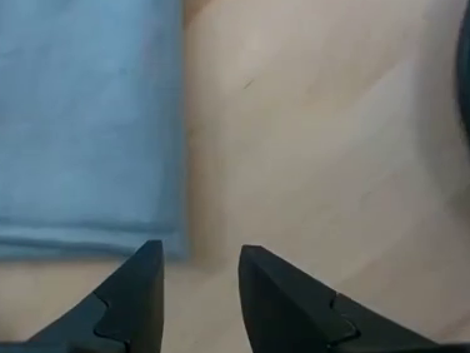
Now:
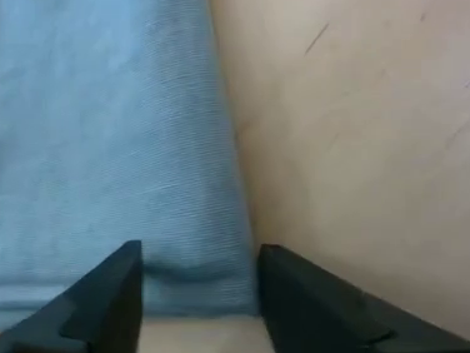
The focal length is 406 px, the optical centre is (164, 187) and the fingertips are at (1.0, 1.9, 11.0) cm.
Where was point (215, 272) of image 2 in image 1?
[158, 226]
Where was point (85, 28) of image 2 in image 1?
[84, 33]
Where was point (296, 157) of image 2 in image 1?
[222, 158]
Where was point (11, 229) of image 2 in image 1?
out of view
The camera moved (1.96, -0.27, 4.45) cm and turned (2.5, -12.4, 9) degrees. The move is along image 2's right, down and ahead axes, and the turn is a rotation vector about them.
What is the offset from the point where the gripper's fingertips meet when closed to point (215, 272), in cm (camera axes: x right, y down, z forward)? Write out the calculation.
In image 1: (158, 226)
Lens distortion: small
Without the rotation = (158, 226) rotated by (-2.5, 12.4, -9) degrees = (255, 238)
Parallax in x = 255 - 215 = 40 px
Pixels from centre = 255 - 164 = 91 px
Depth = (focal length · move right - pixels from centre · move ahead) / parallax = (406 · 1.96 - 91 · 4.45) / 40 = (795.76 - 404.95) / 40 = 390.81 / 40 = 9.8 cm
Right of the camera = (x - centre x) · depth / focal length = (215 - 164) · 9.8 / 406 = 1.2 cm
Down from the camera = (y - centre y) · depth / focal length = (272 - 187) · 9.8 / 406 = 2.1 cm
From the fingertips = (right, down, depth) - fingertips = (1.2, 2.1, 9.8) - (1.0, 1.9, 11.0) = (0.2, 0.2, -1.2) cm
Between the fingers? yes
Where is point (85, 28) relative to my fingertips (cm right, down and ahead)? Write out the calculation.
In image 1: (84, 33)
Lens distortion: small
Without the rotation = (84, 33) rotated by (-2.5, 12.4, -9) degrees = (152, 63)
Parallax in x = 152 - 85 = 67 px
Pixels from centre = 152 - 164 = -12 px
Depth = (focal length · move right - pixels from centre · move ahead) / parallax = (406 · 1.96 - (-12) · 4.45) / 67 = (795.76 - (-53.4)) / 67 = 849.16 / 67 = 12.7 cm
Right of the camera = (x - centre x) · depth / focal length = (85 - 164) · 12.7 / 406 = -2.5 cm
Down from the camera = (y - centre y) · depth / focal length = (28 - 187) · 12.7 / 406 = -5.0 cm
From the fingertips = (right, down, depth) - fingertips = (-2.5, -5.0, 12.7) - (1.0, 1.9, 11.0) = (-3.5, -6.9, 1.7) cm
Between the fingers? no
